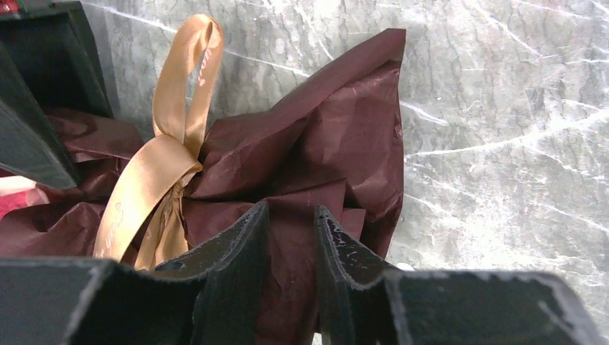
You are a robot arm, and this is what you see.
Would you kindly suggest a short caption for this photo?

Gripper over a ribbon-tied wrapping

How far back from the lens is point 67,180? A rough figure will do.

~16 centimetres

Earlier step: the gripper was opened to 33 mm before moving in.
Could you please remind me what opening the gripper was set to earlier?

33 mm

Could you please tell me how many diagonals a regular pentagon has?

A regular pentagon has five diagonals.

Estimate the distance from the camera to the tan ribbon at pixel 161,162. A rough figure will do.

~16 centimetres

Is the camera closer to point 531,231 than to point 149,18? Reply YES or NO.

YES

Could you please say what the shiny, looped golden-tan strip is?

It appears to be a satin ribbon.

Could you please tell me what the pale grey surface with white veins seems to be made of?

Marble or marble-look stone

